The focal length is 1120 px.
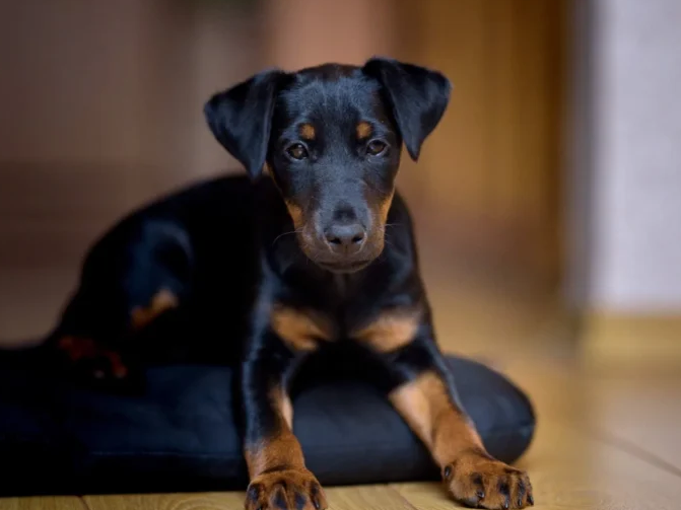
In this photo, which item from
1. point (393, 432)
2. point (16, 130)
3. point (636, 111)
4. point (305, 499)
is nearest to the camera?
point (305, 499)

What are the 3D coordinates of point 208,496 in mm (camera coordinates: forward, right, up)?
(2218, -260, -477)

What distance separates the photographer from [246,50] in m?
5.60

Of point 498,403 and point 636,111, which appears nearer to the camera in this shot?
point 498,403

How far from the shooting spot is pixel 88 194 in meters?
5.47

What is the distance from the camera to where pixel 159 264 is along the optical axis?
2.92 metres

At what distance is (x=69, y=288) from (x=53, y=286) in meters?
0.09

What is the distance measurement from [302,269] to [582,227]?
2.62 metres

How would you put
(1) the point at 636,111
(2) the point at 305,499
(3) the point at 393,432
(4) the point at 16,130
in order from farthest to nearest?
(4) the point at 16,130, (1) the point at 636,111, (3) the point at 393,432, (2) the point at 305,499

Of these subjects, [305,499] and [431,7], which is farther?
[431,7]

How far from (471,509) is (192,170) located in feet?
12.2

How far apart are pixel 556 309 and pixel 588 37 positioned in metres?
1.22

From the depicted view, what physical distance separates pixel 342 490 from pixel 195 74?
142 inches

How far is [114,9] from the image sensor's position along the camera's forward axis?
17.8 feet

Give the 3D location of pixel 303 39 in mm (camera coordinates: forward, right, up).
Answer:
(5740, -187, 1104)

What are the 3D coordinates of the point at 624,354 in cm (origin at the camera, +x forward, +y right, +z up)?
(453, 114, -40)

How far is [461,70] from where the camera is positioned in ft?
18.3

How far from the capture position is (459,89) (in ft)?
18.4

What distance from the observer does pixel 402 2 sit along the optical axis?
5.72 meters

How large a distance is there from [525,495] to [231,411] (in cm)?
67

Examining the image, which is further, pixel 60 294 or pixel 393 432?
pixel 60 294

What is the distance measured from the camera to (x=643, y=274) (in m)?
4.60

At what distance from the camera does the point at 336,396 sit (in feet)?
8.09
